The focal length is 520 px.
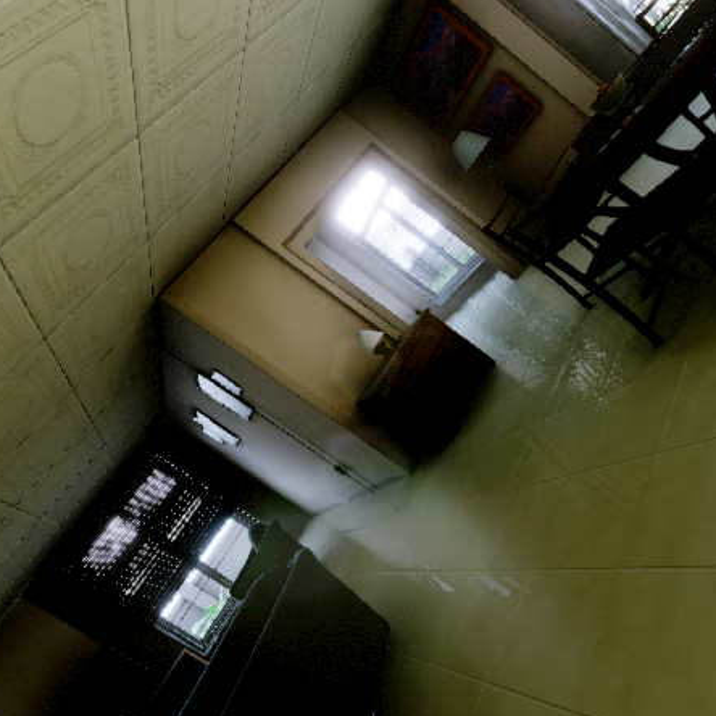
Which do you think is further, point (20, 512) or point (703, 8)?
point (20, 512)

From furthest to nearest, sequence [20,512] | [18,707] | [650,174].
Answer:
1. [18,707]
2. [20,512]
3. [650,174]

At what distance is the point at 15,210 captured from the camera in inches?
97.4

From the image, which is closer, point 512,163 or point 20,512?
point 20,512

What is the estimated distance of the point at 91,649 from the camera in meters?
6.55

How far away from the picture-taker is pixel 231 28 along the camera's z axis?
3220 millimetres

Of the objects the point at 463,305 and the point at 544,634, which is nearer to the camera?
the point at 544,634

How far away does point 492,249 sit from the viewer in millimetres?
6165

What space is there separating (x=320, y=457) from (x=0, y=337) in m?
3.30

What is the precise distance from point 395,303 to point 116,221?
6521mm

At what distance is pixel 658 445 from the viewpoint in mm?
1987

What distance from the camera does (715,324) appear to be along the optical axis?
86.7 inches

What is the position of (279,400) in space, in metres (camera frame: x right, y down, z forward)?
(-0.76, 0.44, 5.06)

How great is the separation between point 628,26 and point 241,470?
7168 millimetres

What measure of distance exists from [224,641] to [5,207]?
2210mm

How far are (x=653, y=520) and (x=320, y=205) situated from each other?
15.2 feet

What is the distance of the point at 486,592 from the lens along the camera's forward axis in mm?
2345

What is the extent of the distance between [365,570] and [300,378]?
5.91 ft

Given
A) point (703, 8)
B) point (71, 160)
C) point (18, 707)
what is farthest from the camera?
point (18, 707)

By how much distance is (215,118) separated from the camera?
12.1 ft

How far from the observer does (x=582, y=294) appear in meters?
3.89

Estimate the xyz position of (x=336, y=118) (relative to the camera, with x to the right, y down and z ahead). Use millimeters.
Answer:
(-236, -2628, 6094)

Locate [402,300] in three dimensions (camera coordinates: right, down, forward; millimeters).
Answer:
(796, -964, 9310)
